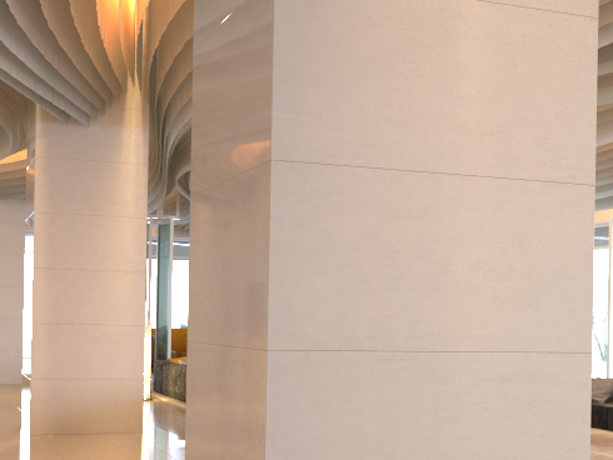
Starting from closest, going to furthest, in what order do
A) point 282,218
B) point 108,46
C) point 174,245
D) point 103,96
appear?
point 282,218
point 108,46
point 103,96
point 174,245

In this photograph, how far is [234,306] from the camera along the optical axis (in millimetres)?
4076

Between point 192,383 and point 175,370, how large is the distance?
13.7 metres

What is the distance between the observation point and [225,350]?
164 inches

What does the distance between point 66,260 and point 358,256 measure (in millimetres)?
9596

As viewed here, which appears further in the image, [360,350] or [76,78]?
[76,78]

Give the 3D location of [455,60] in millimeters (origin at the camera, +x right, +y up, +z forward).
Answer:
(528, 596, 3932)

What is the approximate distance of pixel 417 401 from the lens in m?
3.80

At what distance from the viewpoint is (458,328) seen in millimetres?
3866

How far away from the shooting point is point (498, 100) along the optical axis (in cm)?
397

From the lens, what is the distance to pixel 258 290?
12.4 feet

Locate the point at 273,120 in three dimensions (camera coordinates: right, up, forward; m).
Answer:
(-0.10, 0.36, 3.71)

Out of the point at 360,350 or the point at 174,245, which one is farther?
the point at 174,245

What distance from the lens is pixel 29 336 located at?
1301 cm

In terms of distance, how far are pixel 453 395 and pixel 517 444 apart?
1.03ft

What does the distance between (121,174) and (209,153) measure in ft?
28.9

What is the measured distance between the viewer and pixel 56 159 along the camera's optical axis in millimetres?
12977

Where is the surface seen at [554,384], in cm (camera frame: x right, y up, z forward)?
(91, -56, 397)

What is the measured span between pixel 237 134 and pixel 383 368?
1.03m

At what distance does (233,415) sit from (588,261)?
142 centimetres

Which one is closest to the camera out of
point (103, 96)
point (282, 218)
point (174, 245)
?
point (282, 218)

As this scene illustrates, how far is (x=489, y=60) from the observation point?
3.98 meters

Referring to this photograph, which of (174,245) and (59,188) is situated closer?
(59,188)
